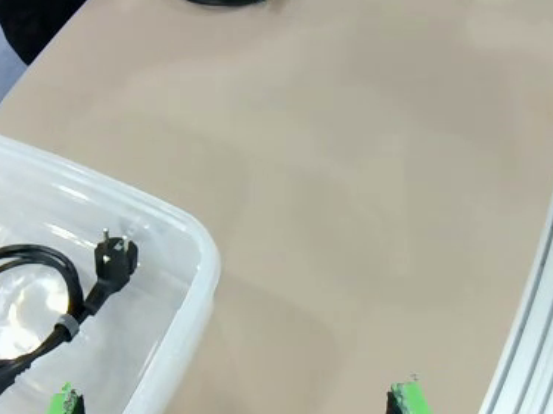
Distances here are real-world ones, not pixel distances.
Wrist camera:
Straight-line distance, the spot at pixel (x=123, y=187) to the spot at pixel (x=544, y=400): 19.7 inches.
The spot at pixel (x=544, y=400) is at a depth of 20.8 inches.
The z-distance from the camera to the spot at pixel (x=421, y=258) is 18.0 inches.
